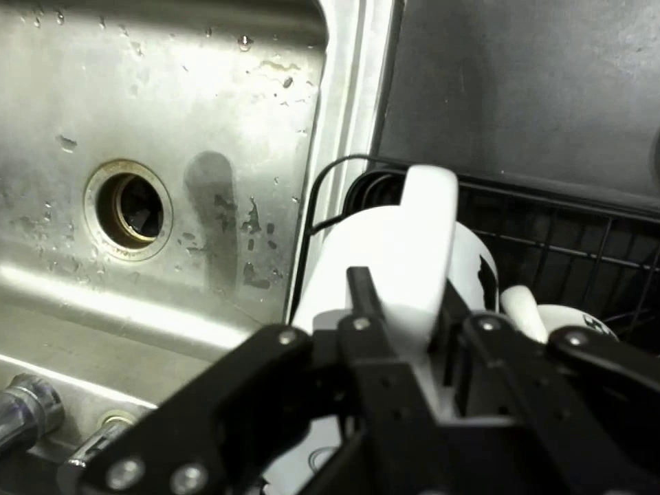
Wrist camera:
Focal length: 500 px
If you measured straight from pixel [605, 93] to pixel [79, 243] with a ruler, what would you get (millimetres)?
538 millimetres or so.

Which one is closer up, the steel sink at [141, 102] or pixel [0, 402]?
Pixel [0, 402], by the look of it.

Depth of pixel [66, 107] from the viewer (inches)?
Roughly 21 inches from the viewpoint.

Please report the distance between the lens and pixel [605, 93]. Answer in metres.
It's about 0.31 metres away.

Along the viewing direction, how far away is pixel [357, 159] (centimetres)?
About 35 centimetres.

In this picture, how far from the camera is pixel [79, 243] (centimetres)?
Depth: 58 centimetres.

